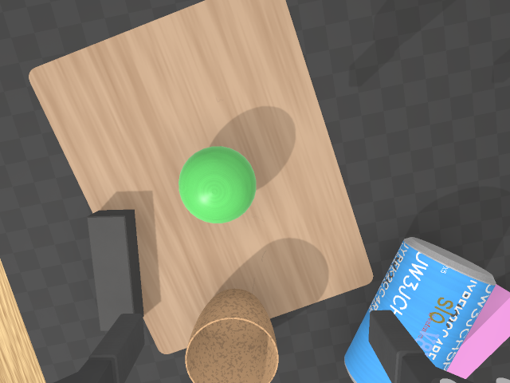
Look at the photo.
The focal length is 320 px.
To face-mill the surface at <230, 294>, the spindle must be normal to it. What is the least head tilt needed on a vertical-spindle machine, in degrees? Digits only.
79
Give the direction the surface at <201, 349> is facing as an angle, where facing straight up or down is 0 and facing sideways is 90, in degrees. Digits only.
82
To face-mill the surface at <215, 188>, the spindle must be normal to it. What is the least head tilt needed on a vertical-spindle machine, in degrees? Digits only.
6
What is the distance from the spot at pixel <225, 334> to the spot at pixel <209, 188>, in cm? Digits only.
15
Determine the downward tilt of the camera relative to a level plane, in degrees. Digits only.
80
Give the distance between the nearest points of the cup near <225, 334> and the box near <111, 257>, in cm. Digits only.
5
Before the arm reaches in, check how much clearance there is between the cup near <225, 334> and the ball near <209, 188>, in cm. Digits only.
6
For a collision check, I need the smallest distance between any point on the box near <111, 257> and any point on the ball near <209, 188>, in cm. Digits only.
5
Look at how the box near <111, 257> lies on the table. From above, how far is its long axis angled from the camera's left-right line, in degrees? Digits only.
89
